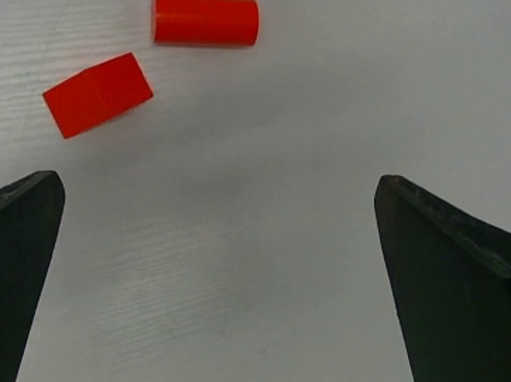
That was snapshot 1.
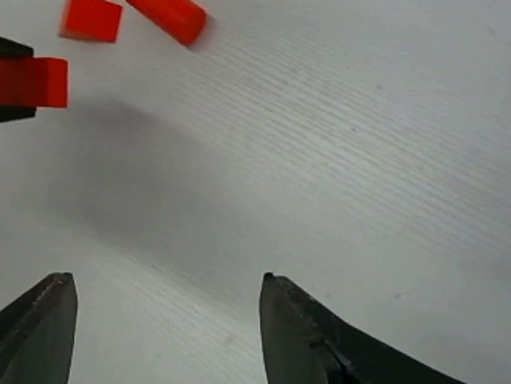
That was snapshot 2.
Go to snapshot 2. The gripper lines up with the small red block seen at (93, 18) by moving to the left.
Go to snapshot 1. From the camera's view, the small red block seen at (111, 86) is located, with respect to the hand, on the left.
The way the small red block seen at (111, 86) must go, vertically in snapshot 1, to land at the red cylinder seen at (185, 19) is up.
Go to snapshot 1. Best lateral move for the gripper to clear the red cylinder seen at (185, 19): right.
